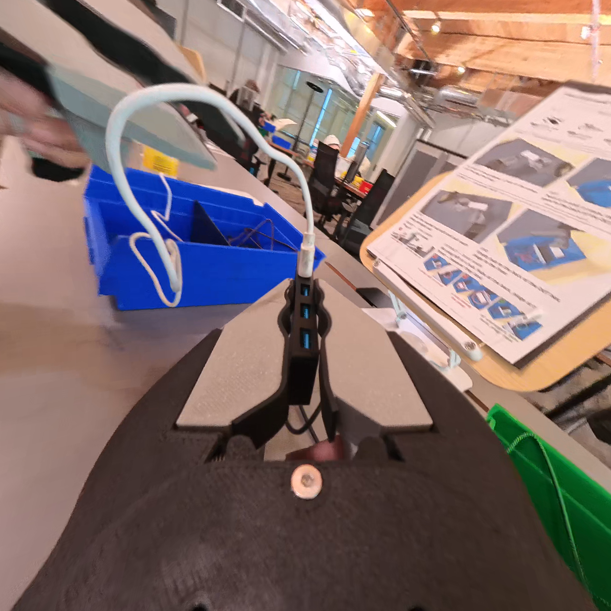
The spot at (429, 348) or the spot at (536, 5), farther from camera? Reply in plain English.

Ranking the spot at (429, 348) and the spot at (536, 5) by depth, the farther comes out as the spot at (536, 5).

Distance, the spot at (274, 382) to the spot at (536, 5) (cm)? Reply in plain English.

The real-world distance between the spot at (274, 382) and the spot at (536, 5) is approximately 506.5cm.

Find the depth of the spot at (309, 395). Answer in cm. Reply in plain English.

The spot at (309, 395) has a depth from the camera of 10.6cm.

